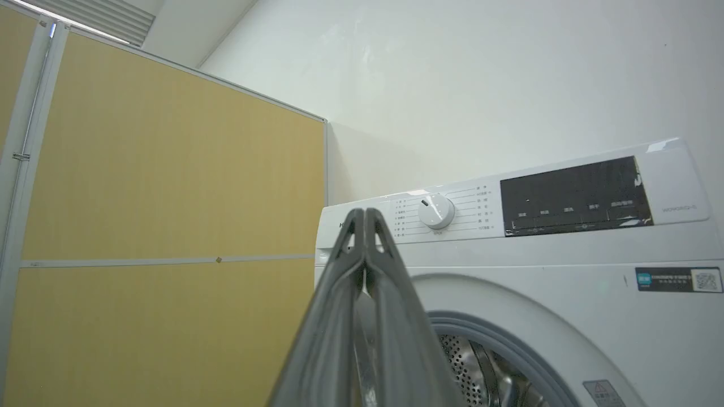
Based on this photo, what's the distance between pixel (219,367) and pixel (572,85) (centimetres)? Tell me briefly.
About 126.9 cm apart.
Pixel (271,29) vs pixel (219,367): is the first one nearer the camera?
no
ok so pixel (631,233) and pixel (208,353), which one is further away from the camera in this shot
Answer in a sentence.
That would be pixel (208,353).
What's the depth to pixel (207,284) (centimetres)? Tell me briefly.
Around 87.7 cm.
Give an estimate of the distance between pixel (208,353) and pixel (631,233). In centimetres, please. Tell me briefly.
102.7 cm or so.
